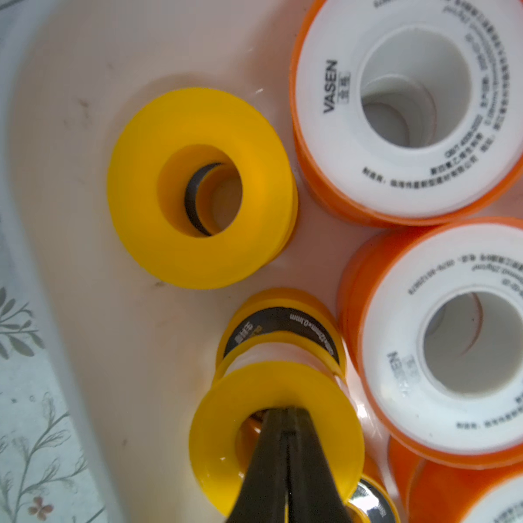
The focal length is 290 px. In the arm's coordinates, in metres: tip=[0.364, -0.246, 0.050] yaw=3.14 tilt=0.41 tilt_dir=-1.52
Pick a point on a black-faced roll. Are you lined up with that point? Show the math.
Black-faced roll: pixel (280, 321)
Where the gripper would land: (295, 424)
Gap right in the picture ≈ -0.006 m
Gap up in the picture ≈ 0.027 m
Picture right, in the arm's axes = (cos(yaw), sin(yaw)) = (cos(3.14), sin(3.14)) = (-1.000, 0.002)
Picture up, in the arm's axes = (-sin(yaw), cos(yaw)) = (-0.002, -1.000)
Move = gap right × picture right + gap up × picture up = -0.006 × (-1.000, 0.002) + 0.027 × (-0.002, -1.000) = (0.006, -0.027) m
Goal = tip + move = (0.364, -0.246) + (0.006, -0.027) = (0.370, -0.273) m
Distance to move = √(0.006² + (-0.027)²) = 0.028 m
Lined up (within 0.02 m)? 0.028 ≥ 0.02, so no
